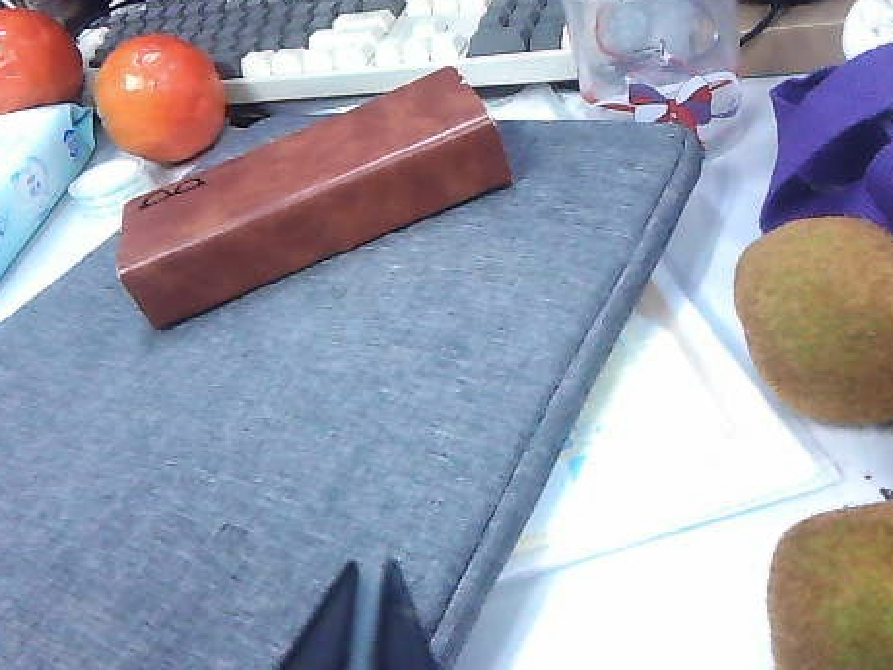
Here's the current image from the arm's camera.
Query: If you want to line up with the flat grey fabric laptop sleeve at 210,451, is it a left or a right move?
A) right
B) left
Result: B
Query: What is the projected distance from the fingertips to the flat grey fabric laptop sleeve at 210,451 along the approach direction?
A) 7.1 centimetres
B) 30.1 centimetres
C) 14.7 centimetres
D) 3.5 centimetres
Result: C
